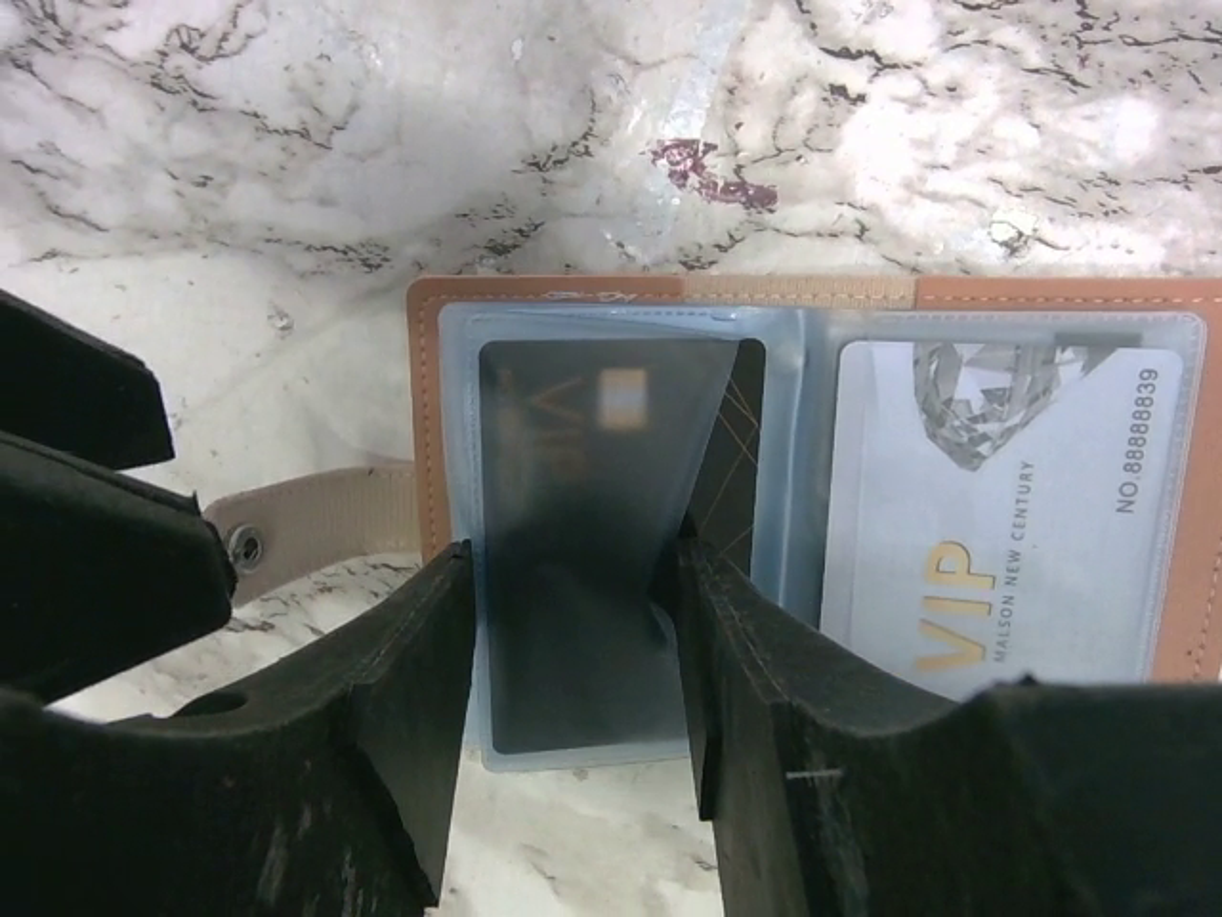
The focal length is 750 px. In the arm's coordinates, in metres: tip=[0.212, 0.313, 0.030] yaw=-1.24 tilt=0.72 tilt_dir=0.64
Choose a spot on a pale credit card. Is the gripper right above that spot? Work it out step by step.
Pale credit card: at (999, 535)
Going straight down, the gripper lands at: (587, 562)
Offset right in the picture: about 0.076 m
Offset up in the picture: about 0.008 m
Picture right, in the arm's axes = (cos(yaw), sin(yaw)) = (cos(-1.24), sin(-1.24)) = (0.325, -0.946)
Picture up, in the arm's axes = (-sin(yaw), cos(yaw)) = (0.946, 0.325)
Move = offset right * picture right + offset up * picture up = 0.076 * (0.325, -0.946) + 0.008 * (0.946, 0.325) = (0.032, -0.069) m
Goal = tip + move = (0.212, 0.313) + (0.032, -0.069) = (0.244, 0.244) m
Distance to move = sqrt(0.032^2 + (-0.069)^2) = 0.076 m
Lined up (within 0.02 m)? 0.076 >= 0.02, so no
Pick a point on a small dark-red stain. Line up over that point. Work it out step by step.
Small dark-red stain: at (680, 157)
Going straight down, the gripper lands at: (587, 562)
Offset right in the picture: about 0.016 m
Offset up in the picture: about 0.077 m
Picture right, in the arm's axes = (cos(yaw), sin(yaw)) = (cos(-1.24), sin(-1.24)) = (0.325, -0.946)
Picture up, in the arm's axes = (-sin(yaw), cos(yaw)) = (0.946, 0.325)
Move = offset right * picture right + offset up * picture up = 0.016 * (0.325, -0.946) + 0.077 * (0.946, 0.325) = (0.078, 0.010) m
Goal = tip + move = (0.212, 0.313) + (0.078, 0.010) = (0.290, 0.323) m
Distance to move = sqrt(0.078^2 + 0.010^2) = 0.079 m
Lined up to begin with (within 0.02 m)? 0.079 >= 0.02, so no
